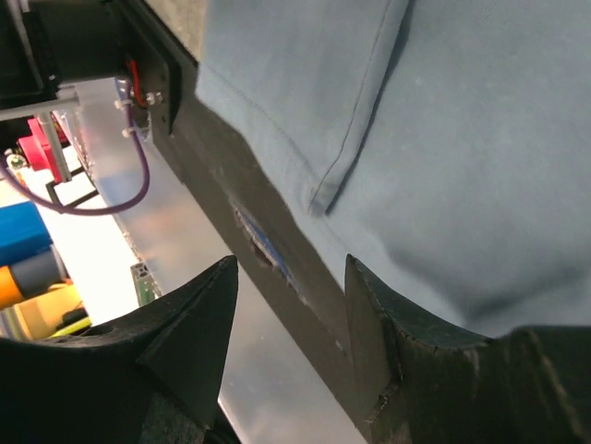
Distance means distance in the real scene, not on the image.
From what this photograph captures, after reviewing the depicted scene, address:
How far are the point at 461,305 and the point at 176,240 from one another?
37.0 centimetres

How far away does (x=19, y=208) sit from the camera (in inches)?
88.57

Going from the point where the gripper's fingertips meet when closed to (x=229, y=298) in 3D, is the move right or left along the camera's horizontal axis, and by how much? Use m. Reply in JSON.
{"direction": "left", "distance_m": 0.021}

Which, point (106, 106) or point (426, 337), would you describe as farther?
point (106, 106)

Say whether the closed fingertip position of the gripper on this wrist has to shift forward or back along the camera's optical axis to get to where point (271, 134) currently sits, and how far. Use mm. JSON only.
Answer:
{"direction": "forward", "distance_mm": 50}

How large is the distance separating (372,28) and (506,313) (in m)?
0.115

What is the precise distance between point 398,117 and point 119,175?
54.6cm

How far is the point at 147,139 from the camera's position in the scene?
38.9 centimetres

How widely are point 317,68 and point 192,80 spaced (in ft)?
0.451

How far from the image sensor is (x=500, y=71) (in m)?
0.105

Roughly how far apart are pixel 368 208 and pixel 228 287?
73 millimetres

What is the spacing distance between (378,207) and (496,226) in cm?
5.1

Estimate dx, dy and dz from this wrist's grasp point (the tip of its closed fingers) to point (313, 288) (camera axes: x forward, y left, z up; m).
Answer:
(0.080, -0.012, -0.024)

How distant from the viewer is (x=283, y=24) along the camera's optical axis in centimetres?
16.6

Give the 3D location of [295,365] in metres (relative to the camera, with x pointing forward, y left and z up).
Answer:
(0.298, 0.006, -0.120)

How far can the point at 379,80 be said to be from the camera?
0.451 feet

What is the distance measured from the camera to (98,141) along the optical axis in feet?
2.004

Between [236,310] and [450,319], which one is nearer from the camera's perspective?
[450,319]

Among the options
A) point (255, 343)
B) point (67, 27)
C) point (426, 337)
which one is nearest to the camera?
point (426, 337)

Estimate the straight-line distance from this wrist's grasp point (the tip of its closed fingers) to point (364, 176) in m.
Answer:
0.051

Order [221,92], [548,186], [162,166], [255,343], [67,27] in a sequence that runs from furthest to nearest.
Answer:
[162,166]
[255,343]
[67,27]
[221,92]
[548,186]

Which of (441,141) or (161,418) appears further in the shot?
(441,141)

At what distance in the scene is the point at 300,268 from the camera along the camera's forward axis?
23.3 centimetres

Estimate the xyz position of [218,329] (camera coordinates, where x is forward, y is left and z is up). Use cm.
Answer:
(11.6, 2.7, -3.5)

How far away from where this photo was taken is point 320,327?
239mm

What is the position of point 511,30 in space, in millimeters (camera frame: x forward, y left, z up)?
(99, -57, 52)

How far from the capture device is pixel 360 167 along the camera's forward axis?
0.531 ft
